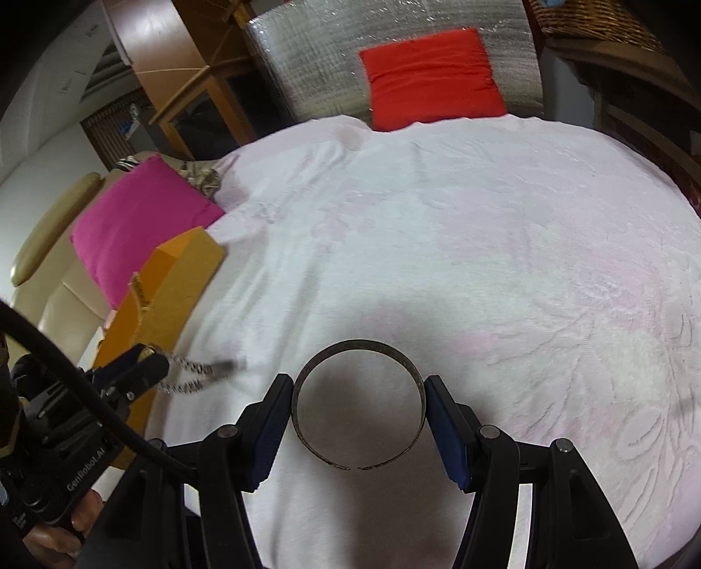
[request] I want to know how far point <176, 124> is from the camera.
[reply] 74.8 centimeters.
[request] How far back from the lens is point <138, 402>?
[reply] 24.0 centimeters.
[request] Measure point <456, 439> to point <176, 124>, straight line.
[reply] 132.1 centimeters.
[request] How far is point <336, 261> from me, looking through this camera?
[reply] 27.3 centimeters.
